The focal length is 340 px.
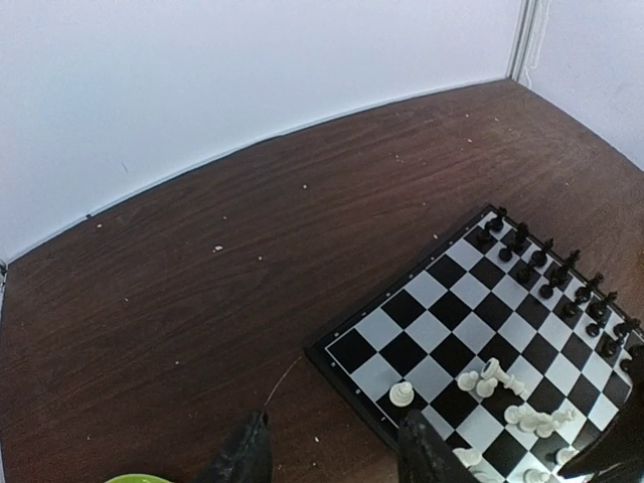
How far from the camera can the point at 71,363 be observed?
11.47 inches

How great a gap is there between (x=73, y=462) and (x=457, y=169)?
0.591m

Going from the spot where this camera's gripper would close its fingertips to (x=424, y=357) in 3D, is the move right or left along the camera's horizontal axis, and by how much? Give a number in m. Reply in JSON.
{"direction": "right", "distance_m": 0.079}

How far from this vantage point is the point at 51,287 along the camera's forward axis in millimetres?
356

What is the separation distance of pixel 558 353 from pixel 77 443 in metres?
0.484

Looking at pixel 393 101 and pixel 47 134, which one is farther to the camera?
pixel 393 101

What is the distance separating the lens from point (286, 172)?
18.10 inches

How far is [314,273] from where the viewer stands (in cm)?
35.6

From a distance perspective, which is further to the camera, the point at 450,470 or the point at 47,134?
the point at 47,134

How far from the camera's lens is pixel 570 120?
0.561 meters

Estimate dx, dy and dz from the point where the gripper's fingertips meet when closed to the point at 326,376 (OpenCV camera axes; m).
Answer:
(-0.005, 0.053, 0.182)

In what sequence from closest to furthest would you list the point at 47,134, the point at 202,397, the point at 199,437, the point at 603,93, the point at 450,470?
the point at 450,470 < the point at 199,437 < the point at 202,397 < the point at 47,134 < the point at 603,93

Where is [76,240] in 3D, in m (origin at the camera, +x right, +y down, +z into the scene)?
(-0.375, -0.015, 0.404)

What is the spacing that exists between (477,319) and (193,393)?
0.274 meters

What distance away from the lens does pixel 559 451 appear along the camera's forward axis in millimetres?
207

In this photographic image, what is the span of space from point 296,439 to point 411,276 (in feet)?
0.614

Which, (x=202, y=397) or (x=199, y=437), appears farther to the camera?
(x=202, y=397)

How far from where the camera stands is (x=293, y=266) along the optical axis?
363 mm

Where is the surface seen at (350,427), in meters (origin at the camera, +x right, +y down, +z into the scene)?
(0.016, 0.147, 0.259)

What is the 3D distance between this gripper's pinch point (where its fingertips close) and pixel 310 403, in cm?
19.7

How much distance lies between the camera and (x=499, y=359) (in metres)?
0.268

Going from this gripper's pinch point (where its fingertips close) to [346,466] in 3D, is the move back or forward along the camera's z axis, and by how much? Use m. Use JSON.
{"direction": "forward", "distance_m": 0.145}

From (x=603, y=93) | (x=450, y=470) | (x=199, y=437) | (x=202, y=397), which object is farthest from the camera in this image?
(x=603, y=93)

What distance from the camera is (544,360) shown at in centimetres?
26.2

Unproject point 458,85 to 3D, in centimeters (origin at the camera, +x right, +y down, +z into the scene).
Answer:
(28.0, -36.6, 65.1)

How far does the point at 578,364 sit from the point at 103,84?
64.3 centimetres

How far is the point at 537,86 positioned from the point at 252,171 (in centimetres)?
73.0
